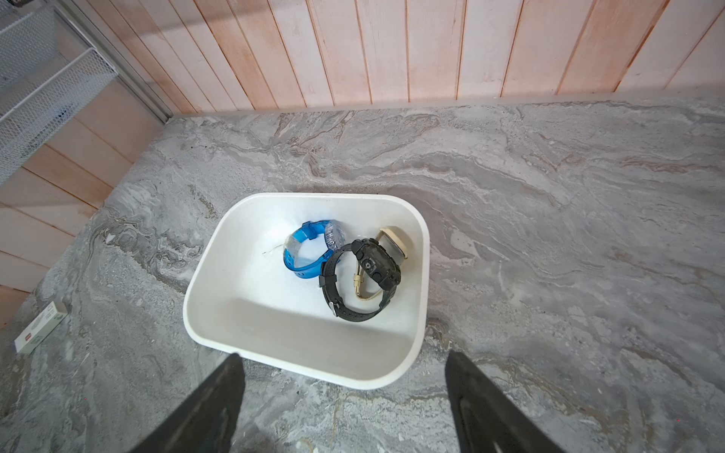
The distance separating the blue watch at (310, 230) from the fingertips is 235mm.
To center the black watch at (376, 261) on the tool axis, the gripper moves 24mm right and 46mm down.
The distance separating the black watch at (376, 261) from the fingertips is 142mm.
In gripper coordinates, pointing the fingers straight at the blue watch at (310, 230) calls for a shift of 49mm left and 63mm down.
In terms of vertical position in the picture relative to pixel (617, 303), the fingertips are further down.
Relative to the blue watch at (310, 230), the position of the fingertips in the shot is lower.
